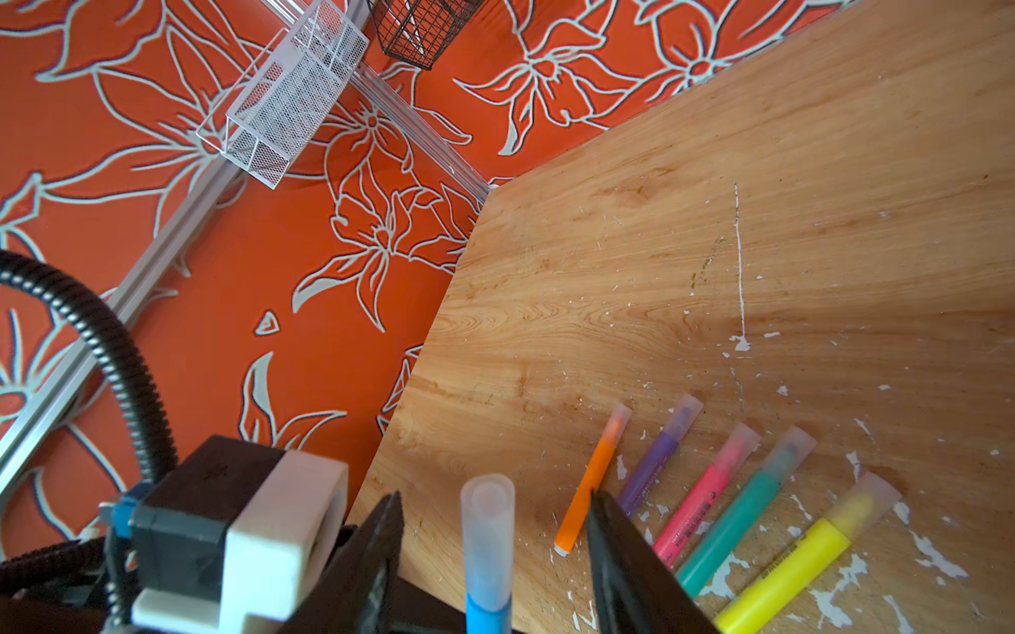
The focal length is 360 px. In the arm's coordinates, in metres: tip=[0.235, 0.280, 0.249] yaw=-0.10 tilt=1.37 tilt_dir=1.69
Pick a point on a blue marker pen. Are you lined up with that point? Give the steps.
Blue marker pen: at (495, 586)
Spot straight below the gripper: (514, 517)
Gap right in the picture ≈ -0.020 m
Gap up in the picture ≈ -0.011 m
Picture right, in the arm's axes = (cos(yaw), sin(yaw)) = (cos(-0.10), sin(-0.10)) = (0.995, -0.100)
Picture up, in the arm's axes = (-sin(yaw), cos(yaw)) = (0.100, 0.995)
Move = gap right * picture right + gap up * picture up = -0.020 * (0.995, -0.100) + (-0.011) * (0.100, 0.995) = (-0.021, -0.009) m
Goal = tip + move = (0.235, 0.280) + (-0.021, -0.009) = (0.214, 0.271) m
Distance to move = sqrt((-0.021)^2 + (-0.009)^2) = 0.023 m
Lined up (within 0.02 m)? 0.023 >= 0.02, so no
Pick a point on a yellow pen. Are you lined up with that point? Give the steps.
Yellow pen: at (872, 496)
Spot straight below the gripper: (514, 517)
Gap right in the picture ≈ 0.069 m
Gap up in the picture ≈ 0.038 m
Picture right, in the arm's axes = (cos(yaw), sin(yaw)) = (cos(-0.10), sin(-0.10)) = (0.995, -0.100)
Picture up, in the arm's axes = (-sin(yaw), cos(yaw)) = (0.100, 0.995)
Move = gap right * picture right + gap up * picture up = 0.069 * (0.995, -0.100) + 0.038 * (0.100, 0.995) = (0.072, 0.031) m
Goal = tip + move = (0.235, 0.280) + (0.072, 0.031) = (0.307, 0.311) m
Distance to move = sqrt(0.072^2 + 0.031^2) = 0.078 m
Lined up (within 0.02 m)? 0.078 >= 0.02, so no
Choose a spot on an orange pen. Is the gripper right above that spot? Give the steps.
Orange pen: at (597, 467)
Spot straight below the gripper: (514, 517)
Gap right in the picture ≈ -0.094 m, after correcting for the viewing angle (in raw pixels, the point is right of the landing spot)
Gap up in the picture ≈ 0.103 m
Picture right, in the arm's axes = (cos(yaw), sin(yaw)) = (cos(-0.10), sin(-0.10)) = (0.995, -0.100)
Picture up, in the arm's axes = (-sin(yaw), cos(yaw)) = (0.100, 0.995)
Move = gap right * picture right + gap up * picture up = -0.094 * (0.995, -0.100) + 0.103 * (0.100, 0.995) = (-0.083, 0.112) m
Goal = tip + move = (0.235, 0.280) + (-0.083, 0.112) = (0.152, 0.392) m
Distance to move = sqrt((-0.083)^2 + 0.112^2) = 0.139 m
Lined up (within 0.02 m)? 0.139 >= 0.02, so no
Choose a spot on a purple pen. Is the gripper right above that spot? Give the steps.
Purple pen: at (667, 441)
Spot straight below the gripper: (514, 517)
Gap right in the picture ≈ -0.026 m, after correcting for the viewing angle (in raw pixels, the point is right of the landing spot)
Gap up in the picture ≈ 0.102 m
Picture right, in the arm's axes = (cos(yaw), sin(yaw)) = (cos(-0.10), sin(-0.10)) = (0.995, -0.100)
Picture up, in the arm's axes = (-sin(yaw), cos(yaw)) = (0.100, 0.995)
Move = gap right * picture right + gap up * picture up = -0.026 * (0.995, -0.100) + 0.102 * (0.100, 0.995) = (-0.016, 0.104) m
Goal = tip + move = (0.235, 0.280) + (-0.016, 0.104) = (0.219, 0.384) m
Distance to move = sqrt((-0.016)^2 + 0.104^2) = 0.105 m
Lined up (within 0.02 m)? 0.105 >= 0.02, so no
